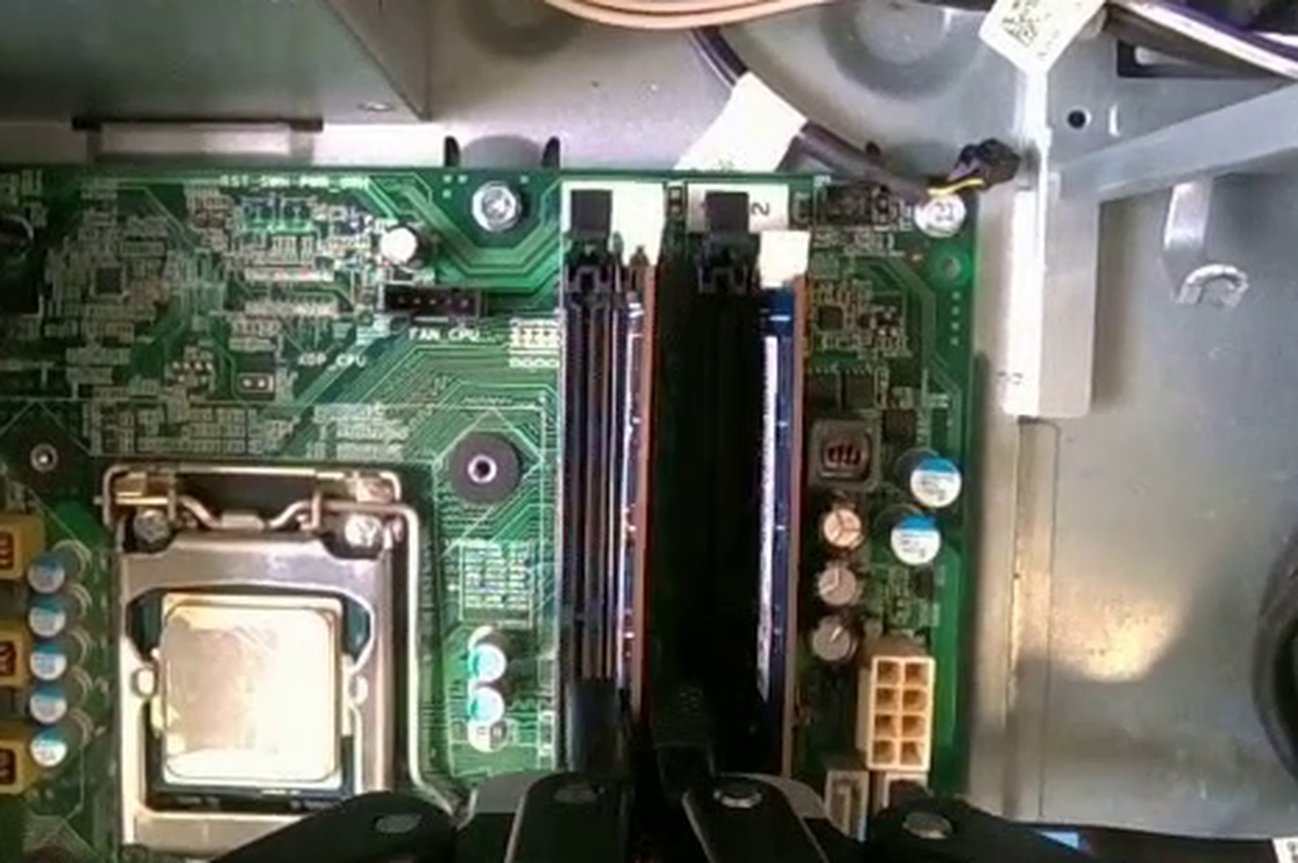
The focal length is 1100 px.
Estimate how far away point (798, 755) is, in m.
0.179
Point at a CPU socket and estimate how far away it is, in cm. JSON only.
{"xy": [263, 580], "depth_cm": 18.3}
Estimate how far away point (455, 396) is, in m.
0.184
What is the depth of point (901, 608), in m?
0.178
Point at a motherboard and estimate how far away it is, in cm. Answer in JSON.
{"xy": [129, 516], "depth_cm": 18.4}
